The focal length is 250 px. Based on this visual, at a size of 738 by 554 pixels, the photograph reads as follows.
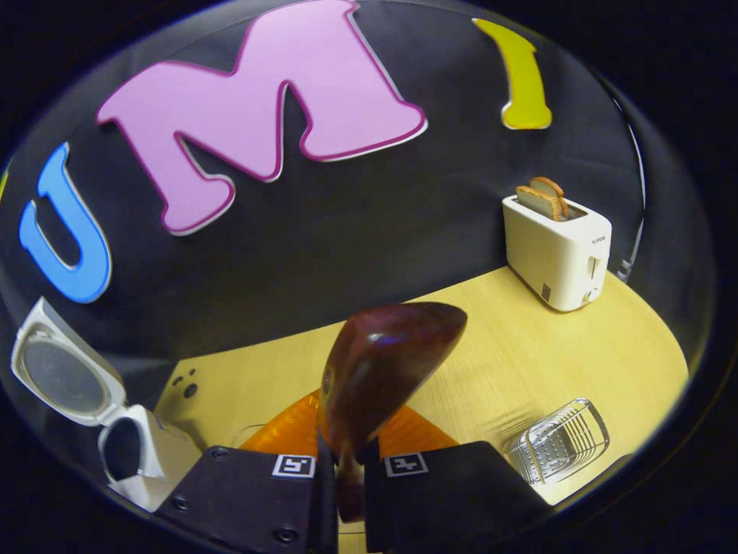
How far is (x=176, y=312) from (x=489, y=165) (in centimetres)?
66.6

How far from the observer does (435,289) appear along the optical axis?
51.0 cm

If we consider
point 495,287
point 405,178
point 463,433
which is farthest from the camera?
point 495,287

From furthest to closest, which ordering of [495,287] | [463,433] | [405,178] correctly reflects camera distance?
1. [495,287]
2. [405,178]
3. [463,433]

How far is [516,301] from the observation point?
41.0cm

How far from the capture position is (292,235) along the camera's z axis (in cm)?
34.8

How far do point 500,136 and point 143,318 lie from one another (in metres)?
0.81

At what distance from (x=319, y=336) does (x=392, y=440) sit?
440 millimetres

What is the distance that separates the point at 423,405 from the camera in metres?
0.30

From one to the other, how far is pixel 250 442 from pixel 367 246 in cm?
35.9

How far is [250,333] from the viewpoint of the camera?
48.6 centimetres

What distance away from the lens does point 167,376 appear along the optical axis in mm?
474

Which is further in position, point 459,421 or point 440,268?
point 440,268

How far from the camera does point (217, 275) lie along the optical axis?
356 mm

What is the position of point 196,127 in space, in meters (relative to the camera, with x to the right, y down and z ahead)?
(-0.197, -0.210, 0.187)

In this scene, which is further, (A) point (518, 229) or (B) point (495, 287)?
(B) point (495, 287)

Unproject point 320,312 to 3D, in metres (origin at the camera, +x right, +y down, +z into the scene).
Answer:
(-0.096, 0.080, 0.483)

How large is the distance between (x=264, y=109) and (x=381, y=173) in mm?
183

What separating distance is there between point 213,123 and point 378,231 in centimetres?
30.1

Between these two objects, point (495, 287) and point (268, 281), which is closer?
point (268, 281)

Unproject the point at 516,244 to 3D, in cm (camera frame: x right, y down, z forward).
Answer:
(29.7, -7.5, 42.6)

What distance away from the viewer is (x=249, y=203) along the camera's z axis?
0.947 ft

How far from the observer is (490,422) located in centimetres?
24.4
